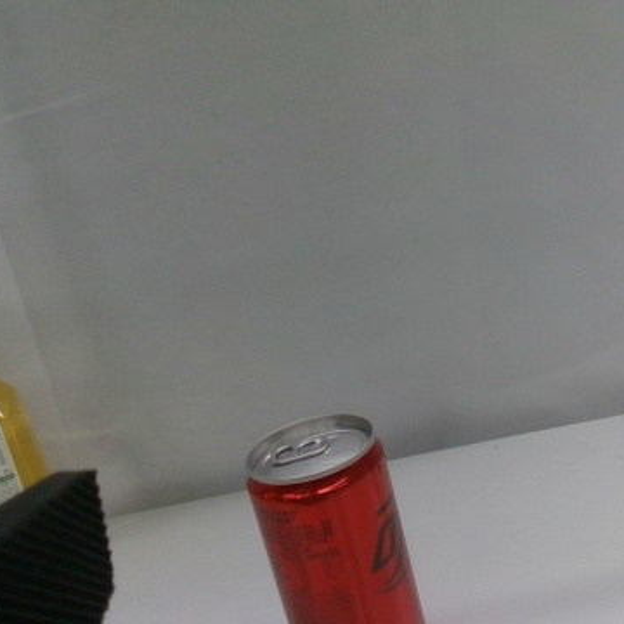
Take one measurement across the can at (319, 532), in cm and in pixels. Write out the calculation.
True span ≈ 5.5 cm
Edges: (265, 546), (400, 513)
Apparent span = √((400 - 265)² + (546 - 513)²) = 139 px
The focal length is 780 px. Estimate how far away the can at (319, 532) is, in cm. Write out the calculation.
Distance from the camera = focal length × true span / apparent span = 780 × 5.5 / 139 = 30.9 cm
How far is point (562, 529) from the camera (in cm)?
48.5
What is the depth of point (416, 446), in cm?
64.2
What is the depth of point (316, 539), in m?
0.30
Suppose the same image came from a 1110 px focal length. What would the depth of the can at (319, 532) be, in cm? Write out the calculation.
Distance from the camera = focal length × true span / apparent span = 1110 × 5.5 / 139 = 43.9 cm
